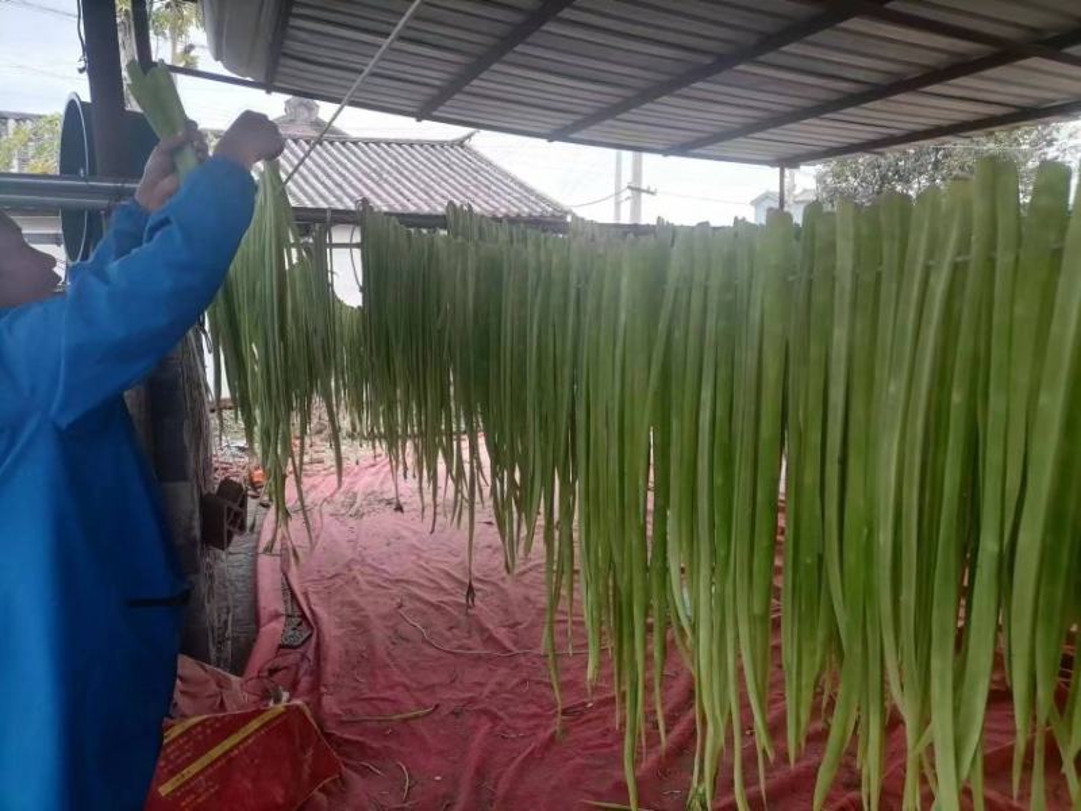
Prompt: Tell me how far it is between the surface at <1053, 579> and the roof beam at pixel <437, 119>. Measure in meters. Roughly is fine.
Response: 3.38 meters.

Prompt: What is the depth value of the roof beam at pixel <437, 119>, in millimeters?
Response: 4000 millimeters.

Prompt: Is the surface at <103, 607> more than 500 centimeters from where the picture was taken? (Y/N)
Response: N.

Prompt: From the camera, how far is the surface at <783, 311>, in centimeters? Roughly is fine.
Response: 154 centimeters.

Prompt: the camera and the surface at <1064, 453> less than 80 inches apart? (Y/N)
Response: Y.

